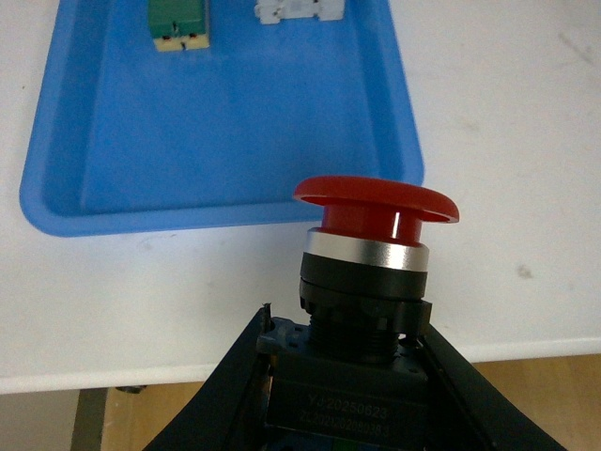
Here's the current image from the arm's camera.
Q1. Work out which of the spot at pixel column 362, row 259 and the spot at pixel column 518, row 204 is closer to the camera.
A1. The spot at pixel column 362, row 259.

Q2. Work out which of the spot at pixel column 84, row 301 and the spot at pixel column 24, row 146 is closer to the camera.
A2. The spot at pixel column 84, row 301.

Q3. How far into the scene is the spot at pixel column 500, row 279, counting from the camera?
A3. About 0.255 meters.

